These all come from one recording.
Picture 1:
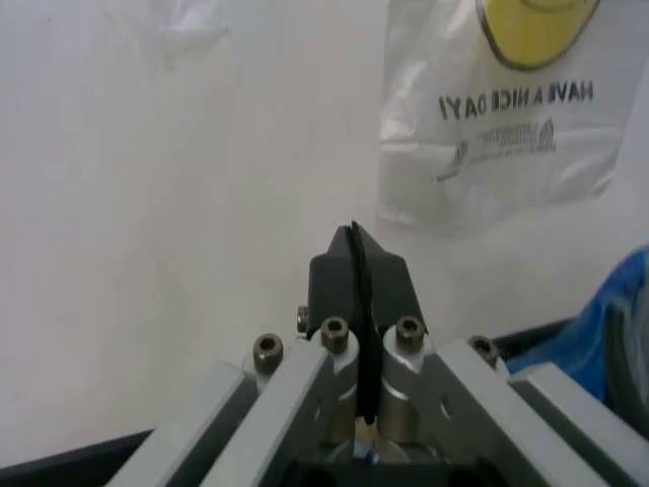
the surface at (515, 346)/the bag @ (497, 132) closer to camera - The bag @ (497, 132).
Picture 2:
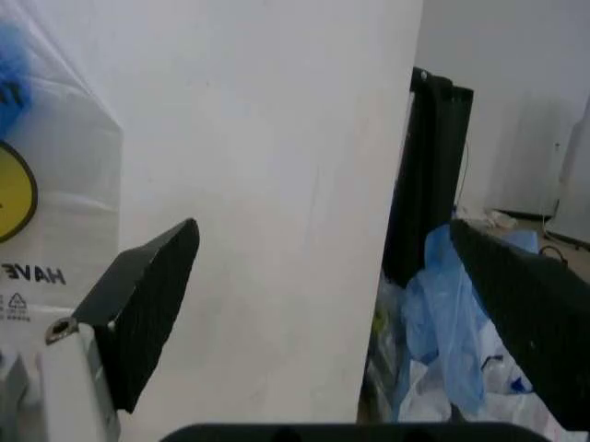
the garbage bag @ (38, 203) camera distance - 0.339 m.
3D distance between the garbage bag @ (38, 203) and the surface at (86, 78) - 0.121 m.
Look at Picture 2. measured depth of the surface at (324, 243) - 0.436 m.
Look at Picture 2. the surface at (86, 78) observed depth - 0.325 m.
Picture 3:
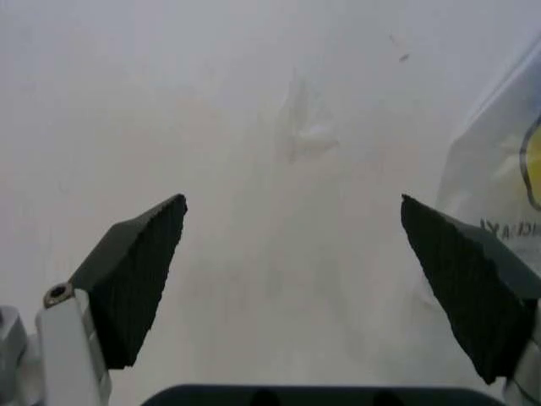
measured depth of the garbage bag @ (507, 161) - 0.336 m.
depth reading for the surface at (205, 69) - 0.288 m.
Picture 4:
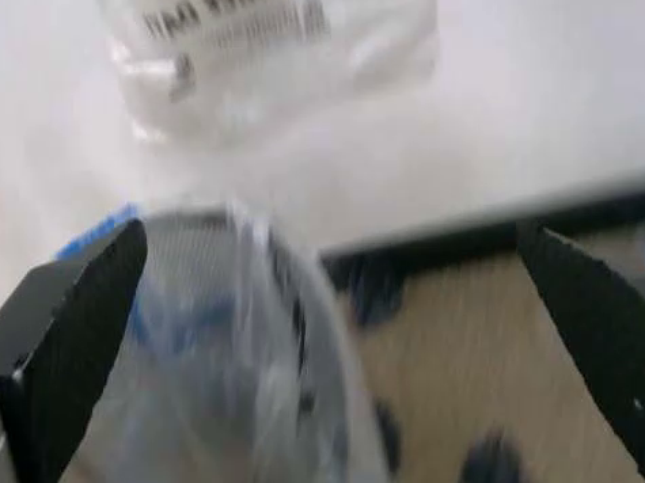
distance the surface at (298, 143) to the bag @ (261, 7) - 0.116 m.
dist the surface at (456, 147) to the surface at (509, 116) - 0.054 m.
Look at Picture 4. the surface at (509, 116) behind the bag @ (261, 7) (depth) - 0.067 m.
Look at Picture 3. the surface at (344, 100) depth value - 0.314 m.
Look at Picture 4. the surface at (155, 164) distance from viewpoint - 0.480 m.
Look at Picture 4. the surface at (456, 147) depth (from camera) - 0.474 m.
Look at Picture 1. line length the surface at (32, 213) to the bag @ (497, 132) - 0.461 m.
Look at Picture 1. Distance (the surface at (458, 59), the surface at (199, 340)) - 0.349 m.
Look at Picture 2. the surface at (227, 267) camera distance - 0.412 m.
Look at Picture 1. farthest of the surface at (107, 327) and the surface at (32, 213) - The surface at (107, 327).
